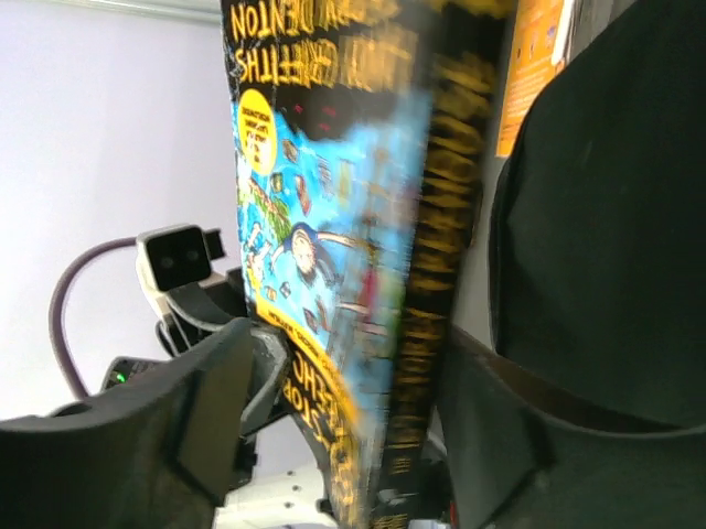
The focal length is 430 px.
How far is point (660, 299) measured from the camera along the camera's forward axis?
0.697 feet

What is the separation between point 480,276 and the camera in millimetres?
503

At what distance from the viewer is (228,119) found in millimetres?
836

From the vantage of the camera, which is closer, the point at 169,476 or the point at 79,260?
the point at 169,476

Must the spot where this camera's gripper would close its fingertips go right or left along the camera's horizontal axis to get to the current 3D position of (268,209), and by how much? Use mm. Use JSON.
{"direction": "left", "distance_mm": 30}

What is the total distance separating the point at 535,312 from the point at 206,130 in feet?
2.41

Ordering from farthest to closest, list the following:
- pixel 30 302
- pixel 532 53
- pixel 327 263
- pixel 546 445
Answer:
pixel 30 302 → pixel 532 53 → pixel 327 263 → pixel 546 445

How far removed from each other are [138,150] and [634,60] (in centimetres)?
80.9

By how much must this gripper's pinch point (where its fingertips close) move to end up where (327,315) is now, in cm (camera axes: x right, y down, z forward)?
(-0.5, -0.5, -1.1)

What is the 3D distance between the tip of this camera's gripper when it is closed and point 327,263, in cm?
2.7

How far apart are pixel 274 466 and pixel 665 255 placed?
2.484ft

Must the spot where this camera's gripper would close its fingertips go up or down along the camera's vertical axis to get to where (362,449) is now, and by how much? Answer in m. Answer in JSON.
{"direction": "down", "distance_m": 0.034}

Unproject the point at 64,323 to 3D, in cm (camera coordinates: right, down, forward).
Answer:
(-51.6, 9.9, 76.6)

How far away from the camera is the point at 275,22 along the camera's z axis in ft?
0.43

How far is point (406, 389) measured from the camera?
0.366ft

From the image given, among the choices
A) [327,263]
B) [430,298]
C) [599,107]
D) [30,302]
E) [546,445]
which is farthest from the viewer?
[30,302]

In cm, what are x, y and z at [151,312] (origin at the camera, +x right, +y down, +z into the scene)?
(-36.9, 8.1, 78.8)

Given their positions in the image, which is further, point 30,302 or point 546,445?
point 30,302

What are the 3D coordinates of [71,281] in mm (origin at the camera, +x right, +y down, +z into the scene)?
(-508, 24, 771)

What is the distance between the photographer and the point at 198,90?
32.77 inches

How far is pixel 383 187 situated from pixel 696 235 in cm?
17.7

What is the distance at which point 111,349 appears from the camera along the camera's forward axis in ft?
2.54

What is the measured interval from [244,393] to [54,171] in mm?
872

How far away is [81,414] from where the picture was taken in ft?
0.22

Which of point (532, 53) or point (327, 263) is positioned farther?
point (532, 53)

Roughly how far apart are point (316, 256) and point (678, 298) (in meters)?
0.18

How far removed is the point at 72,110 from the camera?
0.80 metres
